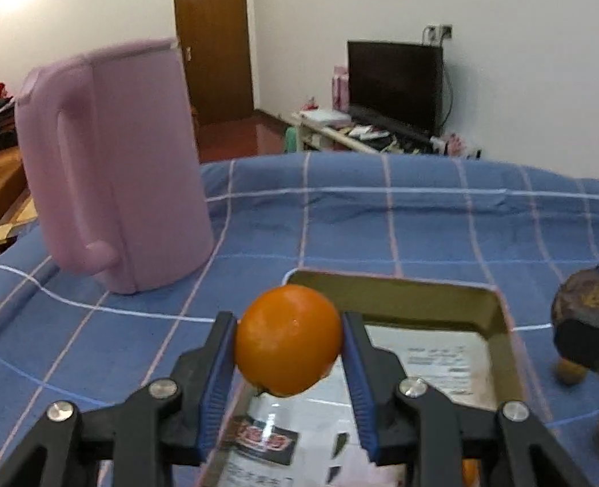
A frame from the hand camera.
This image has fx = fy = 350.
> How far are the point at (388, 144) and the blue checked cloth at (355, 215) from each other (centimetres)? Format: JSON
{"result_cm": 139.6}
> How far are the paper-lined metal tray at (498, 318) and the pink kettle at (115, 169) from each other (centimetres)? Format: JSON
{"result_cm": 29.5}
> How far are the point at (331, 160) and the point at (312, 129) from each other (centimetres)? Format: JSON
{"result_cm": 191.1}
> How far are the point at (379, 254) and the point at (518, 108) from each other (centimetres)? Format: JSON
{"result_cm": 129.9}
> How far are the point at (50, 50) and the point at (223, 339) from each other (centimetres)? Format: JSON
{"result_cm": 440.9}
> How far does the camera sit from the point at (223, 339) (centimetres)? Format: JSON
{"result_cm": 10.0}
